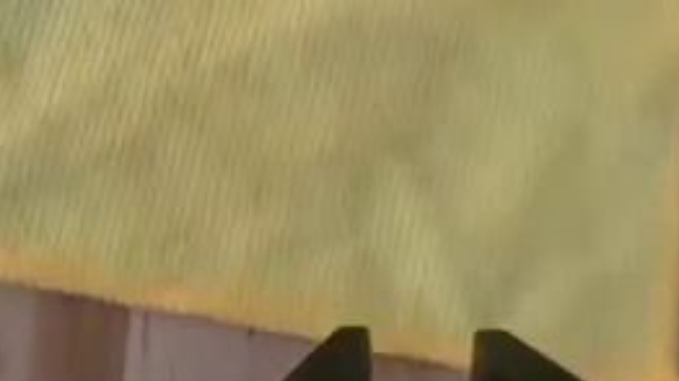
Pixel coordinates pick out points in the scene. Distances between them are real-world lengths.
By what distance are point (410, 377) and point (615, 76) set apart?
72mm

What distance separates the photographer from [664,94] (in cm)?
16.5

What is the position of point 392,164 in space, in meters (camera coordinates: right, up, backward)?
(0.010, 0.005, -0.161)

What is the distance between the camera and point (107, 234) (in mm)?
156

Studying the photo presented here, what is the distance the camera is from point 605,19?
0.553 feet

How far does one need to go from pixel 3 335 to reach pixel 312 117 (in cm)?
6.9

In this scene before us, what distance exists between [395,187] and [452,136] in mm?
15

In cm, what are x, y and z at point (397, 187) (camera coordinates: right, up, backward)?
(1.1, 0.0, -15.9)

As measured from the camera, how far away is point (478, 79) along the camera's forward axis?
165 millimetres

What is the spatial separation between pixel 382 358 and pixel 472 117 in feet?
0.163

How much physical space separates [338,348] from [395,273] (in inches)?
2.31

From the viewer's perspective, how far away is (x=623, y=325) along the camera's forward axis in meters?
0.154

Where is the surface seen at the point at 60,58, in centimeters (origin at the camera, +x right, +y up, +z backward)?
(-5.4, 2.5, -16.4)

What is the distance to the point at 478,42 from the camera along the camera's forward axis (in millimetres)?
167

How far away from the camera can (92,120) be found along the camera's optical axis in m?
0.161

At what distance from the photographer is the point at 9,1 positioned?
167 millimetres

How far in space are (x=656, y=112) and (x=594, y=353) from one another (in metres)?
0.049

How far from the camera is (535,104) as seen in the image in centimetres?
16.4
